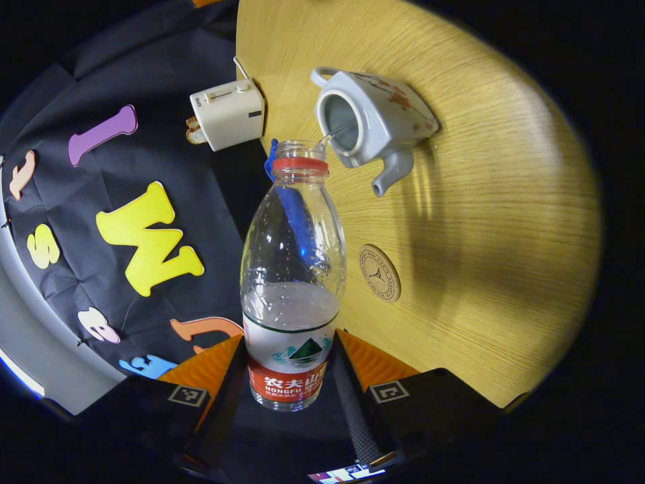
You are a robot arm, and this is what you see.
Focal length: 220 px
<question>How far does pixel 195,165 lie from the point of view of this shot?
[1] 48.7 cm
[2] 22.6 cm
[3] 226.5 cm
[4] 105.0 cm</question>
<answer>1</answer>
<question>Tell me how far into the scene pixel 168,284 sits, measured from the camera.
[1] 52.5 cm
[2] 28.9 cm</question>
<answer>1</answer>
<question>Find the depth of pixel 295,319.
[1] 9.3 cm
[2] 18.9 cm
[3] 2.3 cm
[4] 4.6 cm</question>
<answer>1</answer>
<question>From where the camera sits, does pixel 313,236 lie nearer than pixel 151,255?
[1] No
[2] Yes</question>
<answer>2</answer>
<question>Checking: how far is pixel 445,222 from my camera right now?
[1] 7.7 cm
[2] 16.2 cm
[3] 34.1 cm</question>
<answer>2</answer>
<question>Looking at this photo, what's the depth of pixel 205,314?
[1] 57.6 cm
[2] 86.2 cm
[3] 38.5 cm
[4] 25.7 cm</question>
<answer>1</answer>
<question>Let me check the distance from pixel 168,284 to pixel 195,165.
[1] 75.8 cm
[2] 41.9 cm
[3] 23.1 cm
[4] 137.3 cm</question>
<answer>2</answer>
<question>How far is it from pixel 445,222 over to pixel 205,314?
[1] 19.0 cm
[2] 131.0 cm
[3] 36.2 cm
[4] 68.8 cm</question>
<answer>4</answer>
